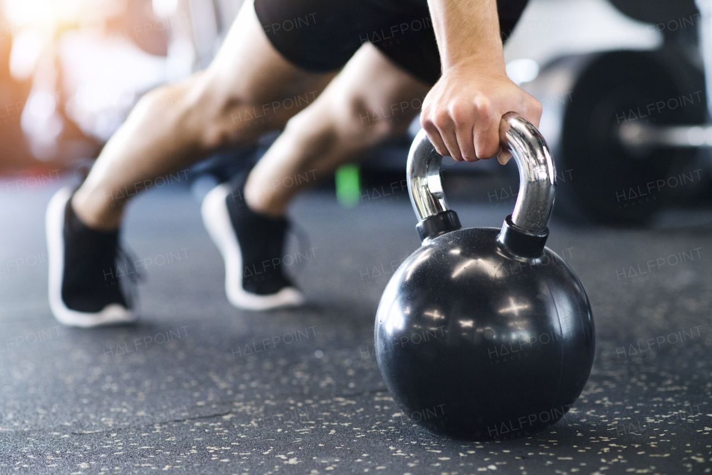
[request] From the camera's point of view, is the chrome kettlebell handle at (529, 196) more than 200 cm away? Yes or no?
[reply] no
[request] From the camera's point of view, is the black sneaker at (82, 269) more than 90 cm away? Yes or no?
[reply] yes
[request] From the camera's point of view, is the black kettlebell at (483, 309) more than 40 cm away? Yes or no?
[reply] yes
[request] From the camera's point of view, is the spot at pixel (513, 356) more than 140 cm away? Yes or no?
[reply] no
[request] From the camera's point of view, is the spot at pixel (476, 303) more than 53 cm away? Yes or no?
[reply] yes
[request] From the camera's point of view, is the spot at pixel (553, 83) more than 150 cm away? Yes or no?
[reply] yes
